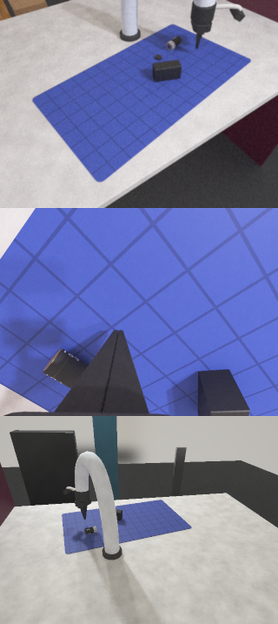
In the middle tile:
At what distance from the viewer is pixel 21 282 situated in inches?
6.96

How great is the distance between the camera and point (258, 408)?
0.254m

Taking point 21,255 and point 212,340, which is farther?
point 212,340

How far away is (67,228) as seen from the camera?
0.149 metres

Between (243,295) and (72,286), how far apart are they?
0.561 ft

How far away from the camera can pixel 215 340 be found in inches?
7.81

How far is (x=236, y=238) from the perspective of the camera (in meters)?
0.145

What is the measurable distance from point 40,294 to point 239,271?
0.199 m

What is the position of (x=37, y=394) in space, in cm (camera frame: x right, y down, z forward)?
(-15.9, 12.9, 26.9)

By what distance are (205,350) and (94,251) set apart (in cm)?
16.5

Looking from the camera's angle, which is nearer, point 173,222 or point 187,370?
point 173,222

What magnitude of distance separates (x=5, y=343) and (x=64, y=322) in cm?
9.0

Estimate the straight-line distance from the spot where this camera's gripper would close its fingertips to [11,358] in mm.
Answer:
173

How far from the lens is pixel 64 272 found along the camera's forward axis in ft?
0.553

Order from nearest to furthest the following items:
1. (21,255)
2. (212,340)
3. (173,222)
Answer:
(173,222), (21,255), (212,340)

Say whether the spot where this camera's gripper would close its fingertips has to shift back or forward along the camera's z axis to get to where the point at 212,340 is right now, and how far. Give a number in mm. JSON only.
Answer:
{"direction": "forward", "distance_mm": 37}

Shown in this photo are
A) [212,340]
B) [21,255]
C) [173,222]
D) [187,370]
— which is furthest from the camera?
[187,370]

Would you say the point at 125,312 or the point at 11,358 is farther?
the point at 11,358

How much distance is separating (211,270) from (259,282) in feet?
0.157

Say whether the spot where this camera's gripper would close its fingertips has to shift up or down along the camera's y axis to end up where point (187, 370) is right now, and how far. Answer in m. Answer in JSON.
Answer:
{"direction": "down", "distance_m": 0.057}

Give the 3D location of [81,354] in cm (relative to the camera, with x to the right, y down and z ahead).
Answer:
(-7.3, 5.5, 22.1)

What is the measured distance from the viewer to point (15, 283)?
17.8 centimetres

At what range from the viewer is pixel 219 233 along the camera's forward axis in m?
0.144

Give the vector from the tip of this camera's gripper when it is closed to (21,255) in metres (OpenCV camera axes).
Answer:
(-0.092, -0.073, 0.001)

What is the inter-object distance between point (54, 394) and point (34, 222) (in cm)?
24.1

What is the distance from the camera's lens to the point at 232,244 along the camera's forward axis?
14.8cm

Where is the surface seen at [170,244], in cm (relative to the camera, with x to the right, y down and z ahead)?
(2.7, -5.9, 15.1)
